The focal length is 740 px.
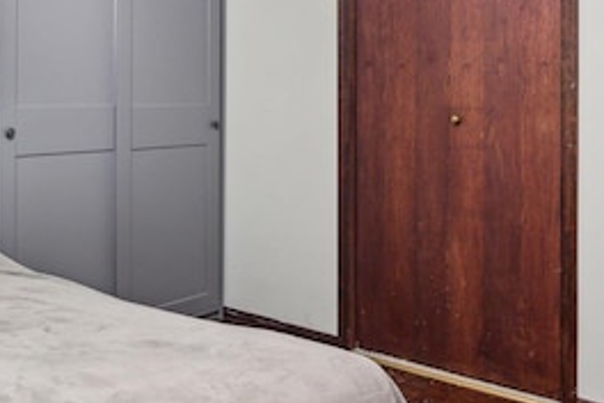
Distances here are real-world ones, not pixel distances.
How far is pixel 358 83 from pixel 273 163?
644 mm

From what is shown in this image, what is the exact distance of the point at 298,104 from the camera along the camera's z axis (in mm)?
3585

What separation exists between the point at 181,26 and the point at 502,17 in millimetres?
1596

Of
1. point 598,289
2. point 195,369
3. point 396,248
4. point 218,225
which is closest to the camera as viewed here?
point 195,369

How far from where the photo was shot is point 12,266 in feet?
8.08

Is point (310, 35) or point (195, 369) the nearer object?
point (195, 369)

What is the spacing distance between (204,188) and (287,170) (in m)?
0.49

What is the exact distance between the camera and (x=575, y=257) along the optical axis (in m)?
2.79

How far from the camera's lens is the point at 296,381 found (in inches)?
61.8

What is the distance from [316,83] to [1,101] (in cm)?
140

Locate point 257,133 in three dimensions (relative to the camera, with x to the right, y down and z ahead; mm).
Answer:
(-229, -354, 3792)

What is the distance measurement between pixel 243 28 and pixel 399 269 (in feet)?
4.80

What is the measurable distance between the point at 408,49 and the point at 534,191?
2.67 ft

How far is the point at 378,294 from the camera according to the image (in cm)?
343

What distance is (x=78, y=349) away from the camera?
1690 mm

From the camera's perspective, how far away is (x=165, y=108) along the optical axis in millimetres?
3637

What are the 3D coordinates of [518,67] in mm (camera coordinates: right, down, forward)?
(848, -530, 2876)

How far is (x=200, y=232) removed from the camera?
3.88m

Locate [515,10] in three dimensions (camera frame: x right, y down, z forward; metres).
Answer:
(0.84, -0.76, 2.86)

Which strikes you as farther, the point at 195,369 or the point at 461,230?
the point at 461,230

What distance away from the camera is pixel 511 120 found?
2.92m

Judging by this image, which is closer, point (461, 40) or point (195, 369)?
point (195, 369)

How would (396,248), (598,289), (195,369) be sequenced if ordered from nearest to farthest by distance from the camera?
(195,369), (598,289), (396,248)
